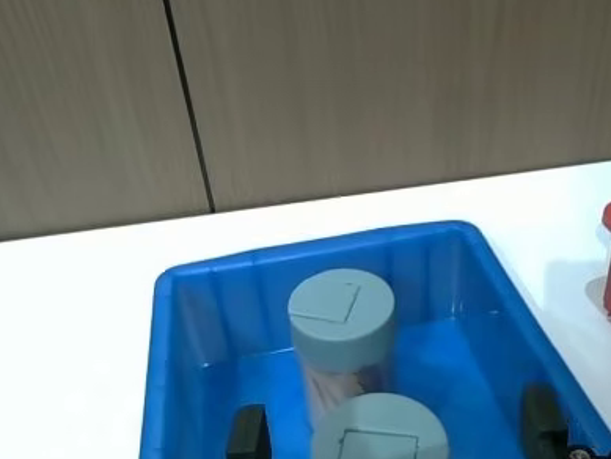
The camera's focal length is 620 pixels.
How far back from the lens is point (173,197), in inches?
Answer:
approximately 20 in
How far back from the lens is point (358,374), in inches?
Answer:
approximately 11 in
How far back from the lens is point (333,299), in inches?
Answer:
approximately 11 in
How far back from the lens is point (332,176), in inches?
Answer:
approximately 20 in
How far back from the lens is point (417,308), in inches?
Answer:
approximately 15 in
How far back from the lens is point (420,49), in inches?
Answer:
approximately 18 in
